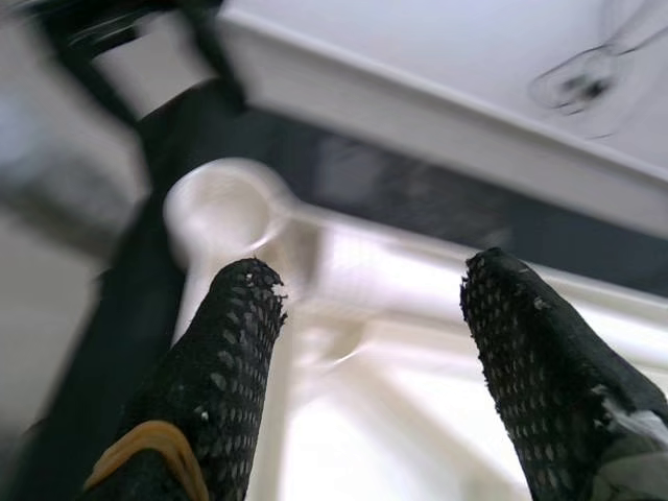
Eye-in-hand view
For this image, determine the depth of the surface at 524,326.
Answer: 7.3 cm
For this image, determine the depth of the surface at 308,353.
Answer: 21.3 cm
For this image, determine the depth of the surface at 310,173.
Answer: 30.1 cm
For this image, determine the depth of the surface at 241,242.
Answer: 23.0 cm
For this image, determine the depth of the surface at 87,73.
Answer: 20.1 cm
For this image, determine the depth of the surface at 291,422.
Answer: 19.6 cm
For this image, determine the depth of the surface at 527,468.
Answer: 7.0 cm
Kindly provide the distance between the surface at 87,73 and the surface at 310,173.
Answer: 14.6 cm
